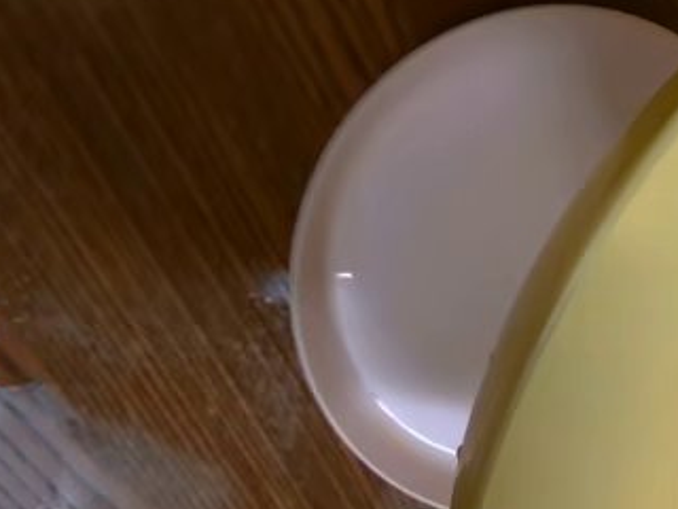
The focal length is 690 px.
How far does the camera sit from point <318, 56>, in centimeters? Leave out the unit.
23.3
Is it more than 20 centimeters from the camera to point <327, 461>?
yes
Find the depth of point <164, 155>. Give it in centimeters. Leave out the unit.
23.8
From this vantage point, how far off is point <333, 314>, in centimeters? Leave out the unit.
24.6
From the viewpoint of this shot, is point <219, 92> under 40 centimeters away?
yes
